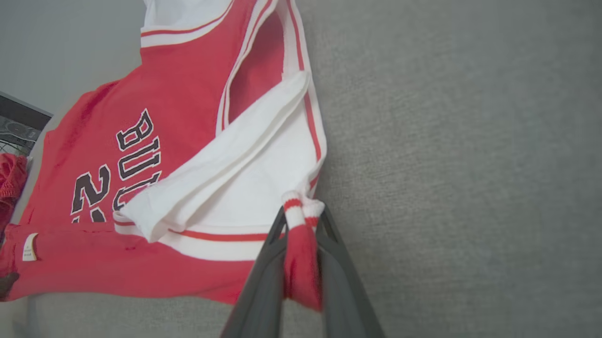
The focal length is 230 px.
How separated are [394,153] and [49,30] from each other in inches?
35.67

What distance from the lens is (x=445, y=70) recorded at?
0.379ft

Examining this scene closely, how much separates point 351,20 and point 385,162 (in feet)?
0.347

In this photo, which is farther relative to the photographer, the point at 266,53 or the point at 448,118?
the point at 266,53

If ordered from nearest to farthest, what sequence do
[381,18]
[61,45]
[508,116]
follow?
[508,116], [381,18], [61,45]

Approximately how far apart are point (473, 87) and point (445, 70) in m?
0.017

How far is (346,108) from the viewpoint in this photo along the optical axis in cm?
13.8

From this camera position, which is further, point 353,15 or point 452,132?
point 353,15

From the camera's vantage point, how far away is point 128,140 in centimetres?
20.7

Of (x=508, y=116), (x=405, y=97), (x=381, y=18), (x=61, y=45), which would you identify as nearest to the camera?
(x=508, y=116)

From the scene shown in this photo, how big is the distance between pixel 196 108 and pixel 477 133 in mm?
191

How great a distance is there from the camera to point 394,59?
0.130m

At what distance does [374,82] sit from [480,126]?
0.192 ft

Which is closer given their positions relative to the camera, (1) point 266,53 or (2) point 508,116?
(2) point 508,116

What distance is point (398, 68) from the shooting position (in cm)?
12.8

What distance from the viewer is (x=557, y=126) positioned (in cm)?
8.9

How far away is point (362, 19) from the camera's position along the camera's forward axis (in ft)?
0.490

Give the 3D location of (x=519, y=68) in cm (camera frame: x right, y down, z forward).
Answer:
(9.9, -5.4, 10.0)

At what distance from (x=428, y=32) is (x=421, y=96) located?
4.1cm

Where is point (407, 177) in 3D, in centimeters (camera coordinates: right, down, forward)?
(5.3, -0.5, 11.5)

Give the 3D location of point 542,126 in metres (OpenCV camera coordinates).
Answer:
(0.101, -0.026, 0.092)

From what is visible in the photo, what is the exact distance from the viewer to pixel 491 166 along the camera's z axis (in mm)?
100

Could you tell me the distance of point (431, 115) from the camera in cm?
11.5
